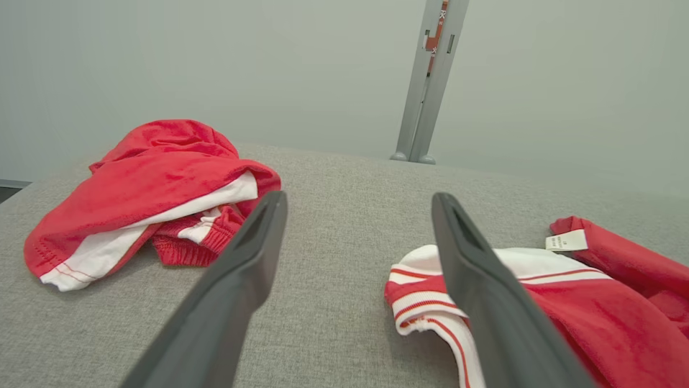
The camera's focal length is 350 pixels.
### So how far away from us is the surface at (535, 246) in this picture? Answer in inches.
13 inches.

### Estimate how far from the lens the surface at (73, 32) is. Answer in inches.
25 inches.

### From the camera, how far is the surface at (464, 21)? Answer in inches.
26 inches.

### Checking: how far is the surface at (190, 33) from my camera right now? Answer in inches.
26 inches.

### Compute the depth of the surface at (553, 146) in camera coordinates. Answer in inches.
31 inches.

### Next: the surface at (216, 368) or the surface at (303, 363), which is closer to the camera?
The surface at (216, 368).

